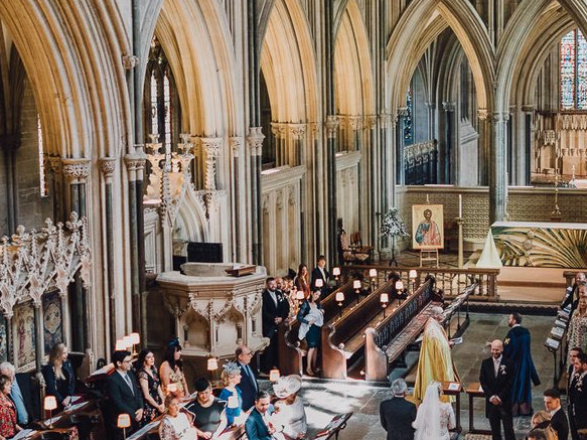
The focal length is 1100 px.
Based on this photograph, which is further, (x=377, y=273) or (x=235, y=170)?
(x=377, y=273)

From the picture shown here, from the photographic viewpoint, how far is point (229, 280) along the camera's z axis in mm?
15380

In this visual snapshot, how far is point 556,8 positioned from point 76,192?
55.5 ft

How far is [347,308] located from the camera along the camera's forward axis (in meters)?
19.8

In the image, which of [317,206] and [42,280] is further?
[317,206]

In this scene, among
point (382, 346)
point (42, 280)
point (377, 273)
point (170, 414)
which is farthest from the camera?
point (377, 273)

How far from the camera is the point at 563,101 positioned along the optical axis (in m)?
34.6

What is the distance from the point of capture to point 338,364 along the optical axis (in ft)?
52.5

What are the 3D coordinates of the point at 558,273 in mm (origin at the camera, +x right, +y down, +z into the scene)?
(5828, 1180, 23910)

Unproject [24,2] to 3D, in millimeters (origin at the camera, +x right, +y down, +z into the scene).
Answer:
(-3270, -2675, 13795)

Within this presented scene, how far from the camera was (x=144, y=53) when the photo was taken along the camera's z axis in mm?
15523

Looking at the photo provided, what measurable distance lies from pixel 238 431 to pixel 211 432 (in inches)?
24.2

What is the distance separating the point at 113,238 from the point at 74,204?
67 centimetres

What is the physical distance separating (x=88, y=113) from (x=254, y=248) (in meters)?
5.27

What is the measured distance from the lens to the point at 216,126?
61.0ft

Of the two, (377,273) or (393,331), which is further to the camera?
(377,273)

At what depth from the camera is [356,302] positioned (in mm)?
19998

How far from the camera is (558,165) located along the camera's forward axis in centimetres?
3327

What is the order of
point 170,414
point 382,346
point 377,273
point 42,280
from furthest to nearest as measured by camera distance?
1. point 377,273
2. point 382,346
3. point 42,280
4. point 170,414

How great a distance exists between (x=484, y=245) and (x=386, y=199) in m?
2.65

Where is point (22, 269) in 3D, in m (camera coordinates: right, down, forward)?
(-3.20, 0.57, 13.62)

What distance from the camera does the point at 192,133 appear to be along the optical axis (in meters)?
18.6

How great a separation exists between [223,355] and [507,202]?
45.1 feet
